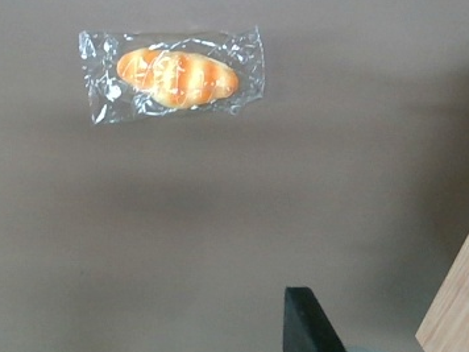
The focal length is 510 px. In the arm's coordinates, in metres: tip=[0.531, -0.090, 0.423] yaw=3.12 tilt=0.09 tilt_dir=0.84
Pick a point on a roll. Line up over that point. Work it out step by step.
Roll: at (175, 77)
Spot straight below the gripper: (175, 68)
Error right in the image ≈ 0.000 m
Error up in the image ≈ -0.009 m
Image right, in the arm's axes = (cos(yaw), sin(yaw)) = (cos(3.12), sin(3.12)) = (-1.000, 0.022)
Image up, in the arm's axes = (-sin(yaw), cos(yaw)) = (-0.022, -1.000)
Move = error right × image right + error up × image up = 0.000 × (-1.000, 0.022) + (-0.009) × (-0.022, -1.000) = (0.000, 0.009) m
New position = tip + move = (0.531, -0.090) + (0.000, 0.009) = (0.531, -0.081) m
Distance to move = √(0.000² + 0.009²) = 0.009 m
Lined up before moving (within 0.02 m)? 0.009 < 0.02, so yes
